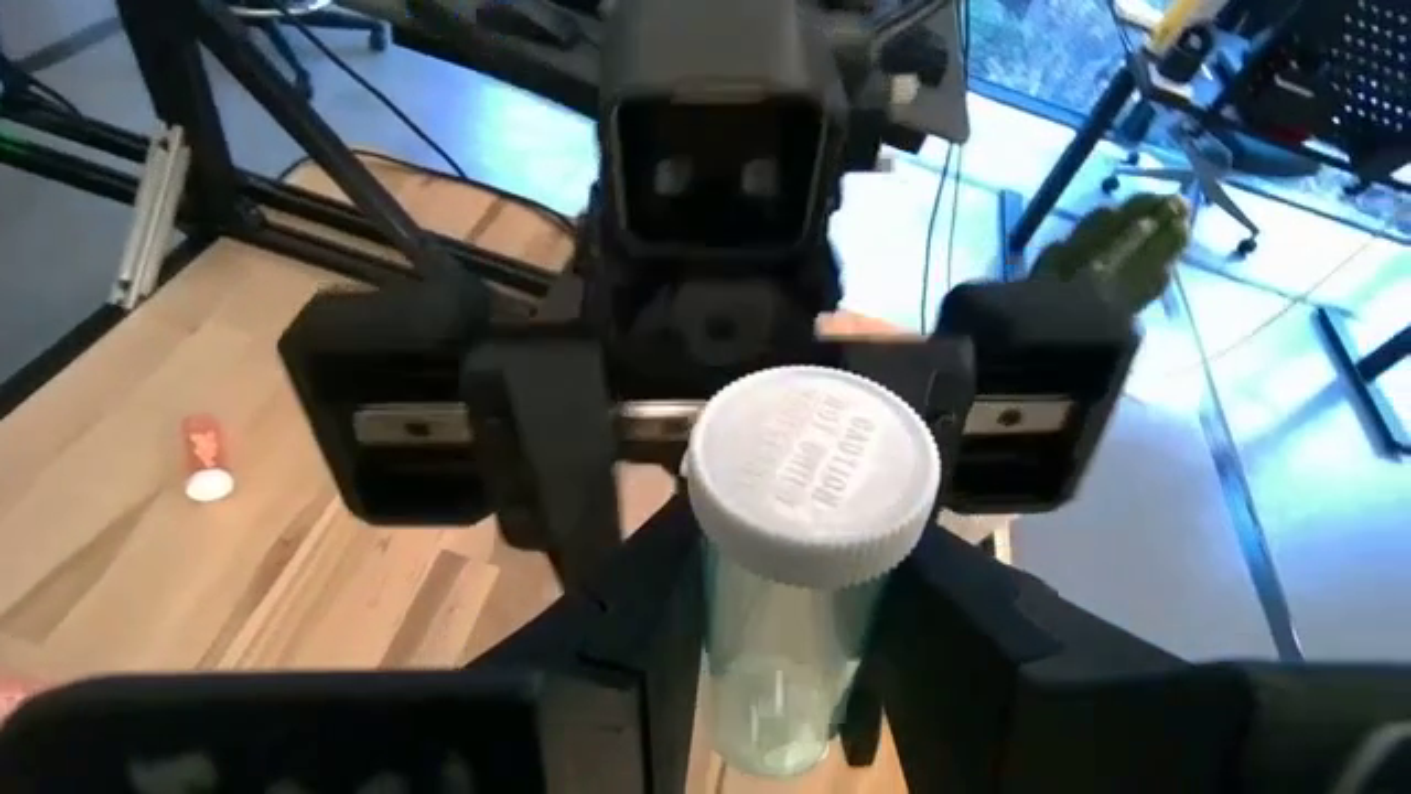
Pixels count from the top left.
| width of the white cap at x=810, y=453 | 1.0 inches |
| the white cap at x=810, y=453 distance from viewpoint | 3.1 inches |
